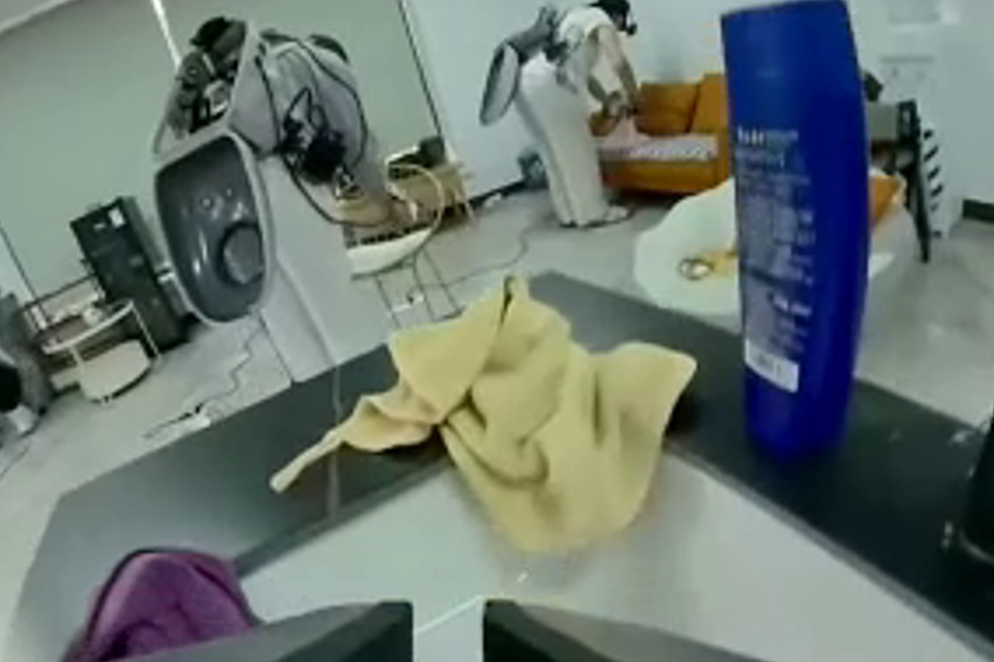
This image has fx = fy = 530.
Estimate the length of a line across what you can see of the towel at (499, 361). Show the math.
Actual span ≈ 12.5 cm
Endpoints: (468, 485), (520, 278)
Span in the image = √((520 − 468)² + (485 − 278)²) = 213 px
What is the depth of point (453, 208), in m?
4.338
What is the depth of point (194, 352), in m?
3.317
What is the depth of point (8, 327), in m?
3.211
